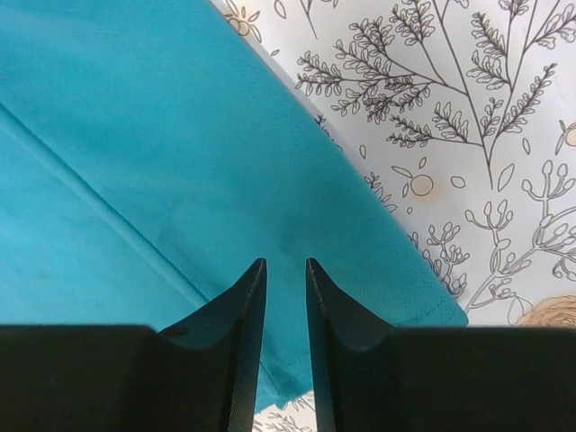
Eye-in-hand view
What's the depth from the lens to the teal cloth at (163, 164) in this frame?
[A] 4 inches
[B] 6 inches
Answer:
[B]
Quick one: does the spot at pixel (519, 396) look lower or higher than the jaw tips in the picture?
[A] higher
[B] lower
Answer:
[B]
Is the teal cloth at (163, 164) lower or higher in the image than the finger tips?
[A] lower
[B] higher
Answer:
[B]
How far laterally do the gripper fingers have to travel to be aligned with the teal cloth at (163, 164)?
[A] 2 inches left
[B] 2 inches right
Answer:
[A]
